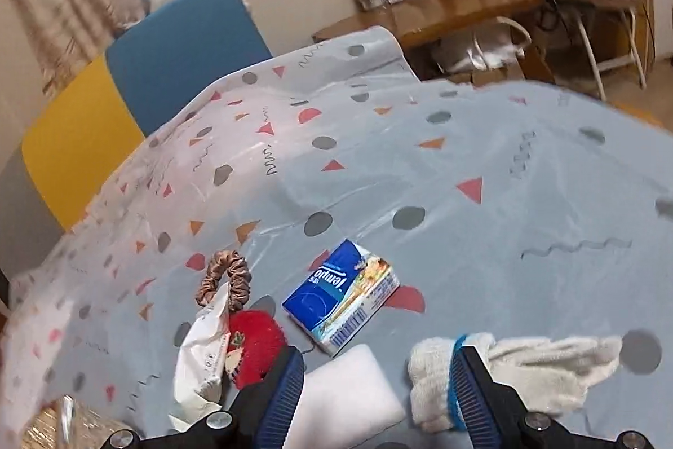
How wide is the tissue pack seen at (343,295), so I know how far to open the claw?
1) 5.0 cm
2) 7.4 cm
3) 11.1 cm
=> 2
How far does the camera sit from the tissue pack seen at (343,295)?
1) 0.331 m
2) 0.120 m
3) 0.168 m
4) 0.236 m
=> 4
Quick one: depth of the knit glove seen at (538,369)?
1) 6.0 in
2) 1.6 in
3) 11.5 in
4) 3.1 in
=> 1
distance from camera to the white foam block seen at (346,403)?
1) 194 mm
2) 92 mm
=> 1
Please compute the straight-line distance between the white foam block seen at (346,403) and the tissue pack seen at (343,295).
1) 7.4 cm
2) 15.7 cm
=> 1
